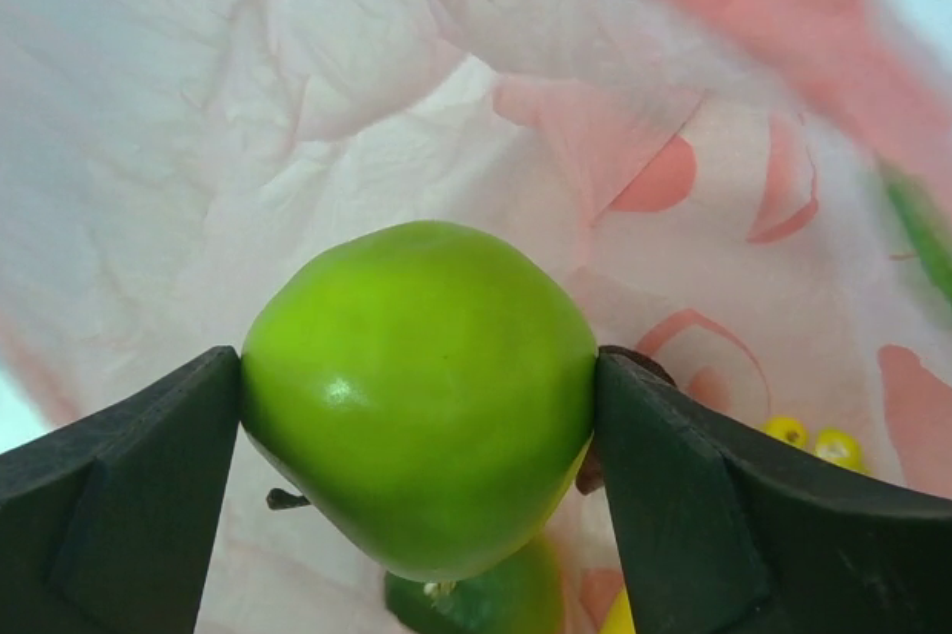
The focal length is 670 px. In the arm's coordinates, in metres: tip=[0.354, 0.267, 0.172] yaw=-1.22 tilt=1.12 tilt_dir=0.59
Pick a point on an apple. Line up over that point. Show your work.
Apple: at (418, 432)
Where the gripper would land: (416, 366)
Offset right in the picture ≈ 0.014 m
Offset up in the picture ≈ -0.014 m
Picture right, in the arm's axes = (cos(yaw), sin(yaw)) = (cos(-1.22), sin(-1.22)) = (0.344, -0.939)
Picture up, in the arm's axes = (-sin(yaw), cos(yaw)) = (0.939, 0.344)
Move = offset right × picture right + offset up × picture up = 0.014 × (0.344, -0.939) + (-0.014) × (0.939, 0.344) = (-0.008, -0.018) m
Target = tip + move = (0.354, 0.267) + (-0.008, -0.018) = (0.346, 0.249) m
Length of the move = √((-0.008)² + (-0.018)²) = 0.01970 m
Lined up to begin with (within 0.02 m)? 0.01970 < 0.02, so yes
